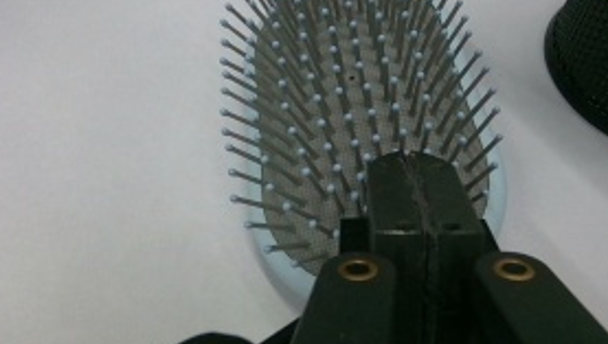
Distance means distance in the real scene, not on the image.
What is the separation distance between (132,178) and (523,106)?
131mm

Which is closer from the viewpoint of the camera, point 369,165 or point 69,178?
point 369,165

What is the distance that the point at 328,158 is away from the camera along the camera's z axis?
10.4cm

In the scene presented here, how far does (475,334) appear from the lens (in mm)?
67

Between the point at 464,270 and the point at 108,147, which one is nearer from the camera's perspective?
the point at 464,270

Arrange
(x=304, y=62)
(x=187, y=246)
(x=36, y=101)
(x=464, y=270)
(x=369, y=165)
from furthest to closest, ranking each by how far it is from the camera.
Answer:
(x=36, y=101) → (x=187, y=246) → (x=304, y=62) → (x=369, y=165) → (x=464, y=270)

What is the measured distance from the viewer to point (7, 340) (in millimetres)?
133

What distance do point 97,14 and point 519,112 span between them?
162 mm

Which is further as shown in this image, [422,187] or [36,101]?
[36,101]

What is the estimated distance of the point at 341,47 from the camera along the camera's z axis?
0.125m

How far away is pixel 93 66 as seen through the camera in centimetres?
17.9

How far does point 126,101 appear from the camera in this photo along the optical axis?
170 mm

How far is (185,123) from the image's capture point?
16.4cm

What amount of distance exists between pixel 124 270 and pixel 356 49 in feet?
0.289

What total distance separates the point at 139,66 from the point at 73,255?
2.77 inches

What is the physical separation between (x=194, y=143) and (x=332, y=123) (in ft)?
0.218

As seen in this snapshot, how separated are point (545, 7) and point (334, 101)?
0.414 ft

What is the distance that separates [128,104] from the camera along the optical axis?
6.69 inches

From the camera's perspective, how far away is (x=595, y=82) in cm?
14.6

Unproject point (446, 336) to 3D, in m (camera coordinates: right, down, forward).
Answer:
(0.022, 0.025, 0.070)

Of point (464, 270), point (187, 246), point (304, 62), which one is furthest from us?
point (187, 246)

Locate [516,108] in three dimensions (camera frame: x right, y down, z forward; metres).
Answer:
(0.075, -0.022, 0.158)

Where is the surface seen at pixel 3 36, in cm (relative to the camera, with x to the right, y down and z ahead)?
(-10.9, -5.0, 18.9)
